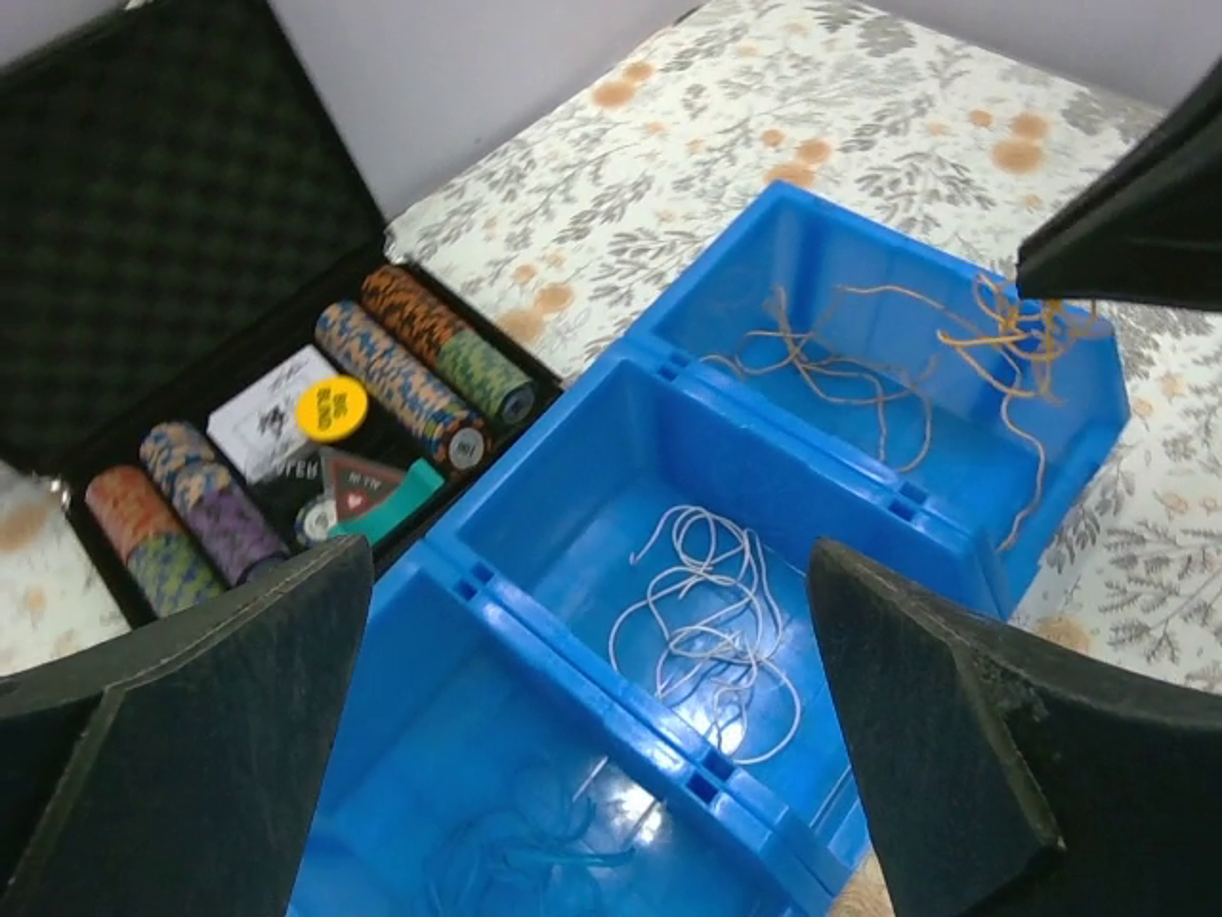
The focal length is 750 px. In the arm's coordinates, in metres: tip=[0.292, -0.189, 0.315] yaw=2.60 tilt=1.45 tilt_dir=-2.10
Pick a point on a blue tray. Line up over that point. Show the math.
Blue tray: pixel (485, 768)
Spot straight below the gripper: (646, 752)
Gap right in the image ≈ -0.095 m
Gap up in the image ≈ 0.014 m, after correcting for the viewing angle (in raw pixels, the point is below the landing spot)
Image right, in the arm's axes = (cos(yaw), sin(yaw)) = (cos(2.60), sin(2.60)) = (-0.857, 0.516)
Image up, in the arm's axes = (-sin(yaw), cos(yaw)) = (-0.516, -0.857)
Move = gap right × image right + gap up × image up = -0.095 × (-0.857, 0.516) + 0.014 × (-0.516, -0.857) = (0.074, -0.061) m
New position = tip + move = (0.292, -0.189) + (0.074, -0.061) = (0.366, -0.250) m
Distance to move = √(0.074² + (-0.061)²) = 0.096 m
Lined up to begin with (within 0.02 m)? 0.096 ≥ 0.02, so no
